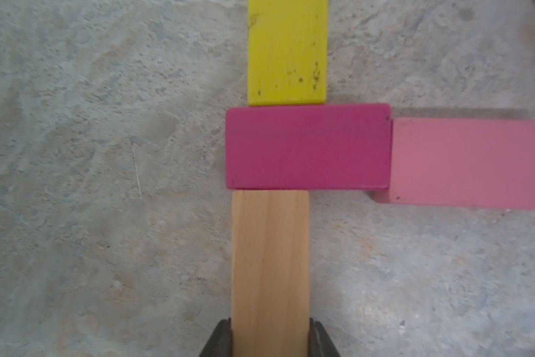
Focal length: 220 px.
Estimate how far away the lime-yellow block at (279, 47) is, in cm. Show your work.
Physical size ≈ 2.8 cm
Endpoints: (248, 47), (326, 47)
Size in pixels = 326 - 248 = 78 px
Distance from the camera = focal length * physical size / size in pixels = 220 * 2.8 / 78 = 7.9 cm
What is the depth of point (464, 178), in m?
0.08
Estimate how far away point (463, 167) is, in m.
0.08
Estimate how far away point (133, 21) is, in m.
0.09
